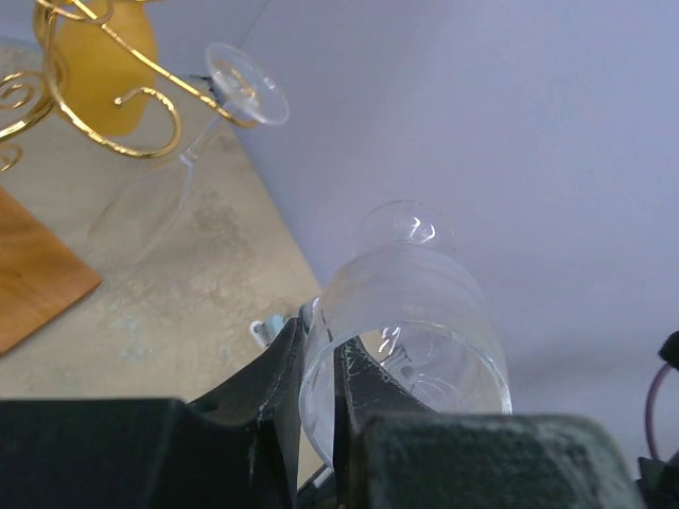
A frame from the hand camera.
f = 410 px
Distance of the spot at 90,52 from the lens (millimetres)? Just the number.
299

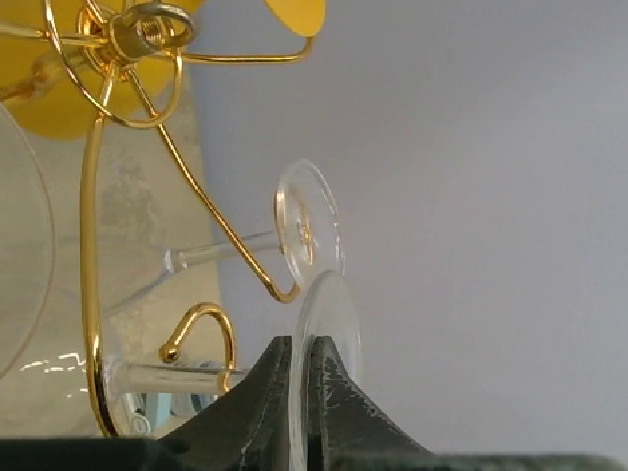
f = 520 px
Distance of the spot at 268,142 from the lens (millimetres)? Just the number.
733

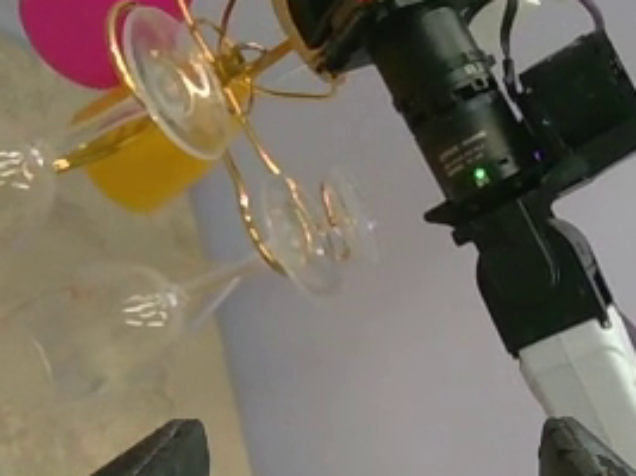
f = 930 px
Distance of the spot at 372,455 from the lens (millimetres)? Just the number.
957

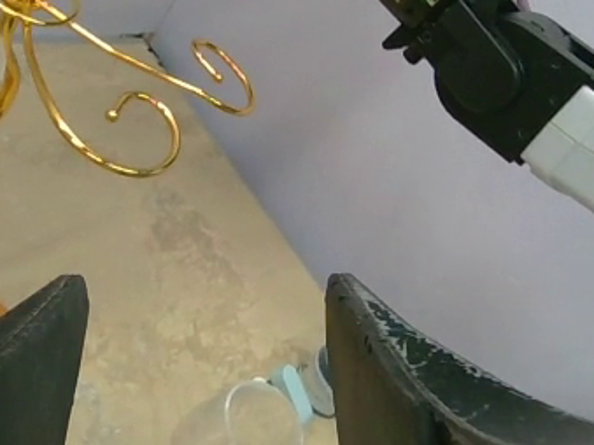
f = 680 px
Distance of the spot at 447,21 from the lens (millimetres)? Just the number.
334

